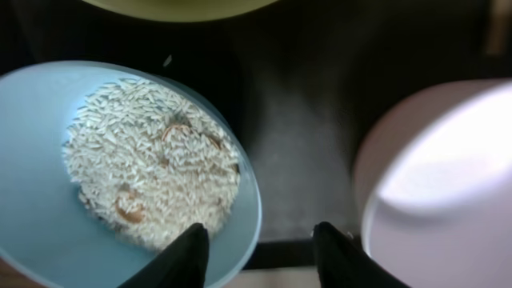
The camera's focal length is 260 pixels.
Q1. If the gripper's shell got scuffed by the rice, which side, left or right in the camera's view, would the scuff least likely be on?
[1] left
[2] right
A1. [2]

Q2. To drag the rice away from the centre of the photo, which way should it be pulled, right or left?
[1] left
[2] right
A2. [1]

